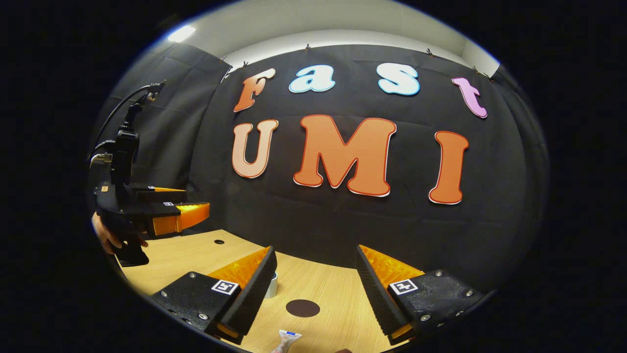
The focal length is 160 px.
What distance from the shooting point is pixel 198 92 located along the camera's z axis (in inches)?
25.43

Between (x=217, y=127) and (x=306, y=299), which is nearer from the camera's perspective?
(x=306, y=299)

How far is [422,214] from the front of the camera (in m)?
0.482

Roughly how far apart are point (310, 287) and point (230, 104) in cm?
112.5

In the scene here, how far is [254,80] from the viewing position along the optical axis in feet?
2.476

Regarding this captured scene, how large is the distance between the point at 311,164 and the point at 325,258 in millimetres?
454

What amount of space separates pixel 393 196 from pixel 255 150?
64.3 cm

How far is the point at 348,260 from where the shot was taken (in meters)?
0.573

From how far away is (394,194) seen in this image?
0.516m

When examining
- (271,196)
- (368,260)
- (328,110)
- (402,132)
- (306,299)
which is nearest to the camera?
(368,260)

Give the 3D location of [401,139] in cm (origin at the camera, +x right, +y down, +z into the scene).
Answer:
(31.6, -16.9, 49.4)

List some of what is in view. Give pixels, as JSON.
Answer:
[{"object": "cup", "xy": [272, 285]}]

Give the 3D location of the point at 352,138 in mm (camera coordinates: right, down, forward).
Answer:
(138, -178, 553)

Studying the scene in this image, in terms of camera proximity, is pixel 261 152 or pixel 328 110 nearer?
pixel 328 110

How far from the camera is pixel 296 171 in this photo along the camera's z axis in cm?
63.7

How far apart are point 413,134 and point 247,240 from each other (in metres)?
0.946

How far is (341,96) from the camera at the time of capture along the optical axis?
1.883 feet

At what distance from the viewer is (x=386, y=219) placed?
52.9cm
